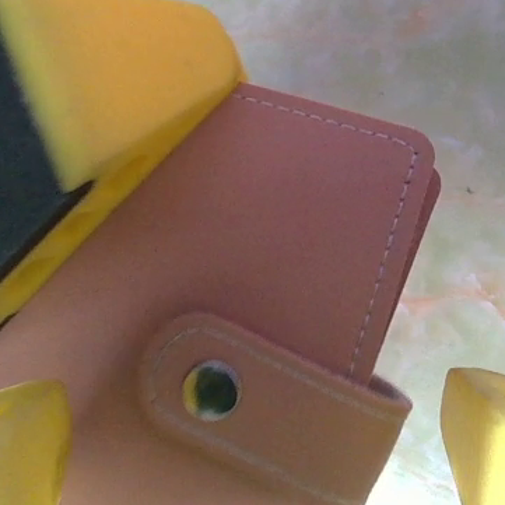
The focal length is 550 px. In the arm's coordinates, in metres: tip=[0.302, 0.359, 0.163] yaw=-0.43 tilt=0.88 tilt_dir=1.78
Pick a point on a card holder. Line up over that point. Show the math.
Card holder: at (269, 228)
Spot straight below the gripper: (257, 399)
Error right in the picture ≈ 0.005 m
Error up in the picture ≈ 0.028 m
Picture right, in the arm's axes = (cos(yaw), sin(yaw)) = (cos(-0.43), sin(-0.43)) = (0.909, -0.417)
Picture up, in the arm's axes = (-sin(yaw), cos(yaw)) = (0.417, 0.909)
Move = error right × picture right + error up × picture up = 0.005 × (0.909, -0.417) + 0.028 × (0.417, 0.909) = (0.016, 0.023) m
Goal = tip + move = (0.302, 0.359) + (0.016, 0.023) = (0.318, 0.382) m
Length of the move = √(0.016² + 0.023²) = 0.028 m
Lined up to begin with (within 0.02 m)? 0.028 ≥ 0.02, so no
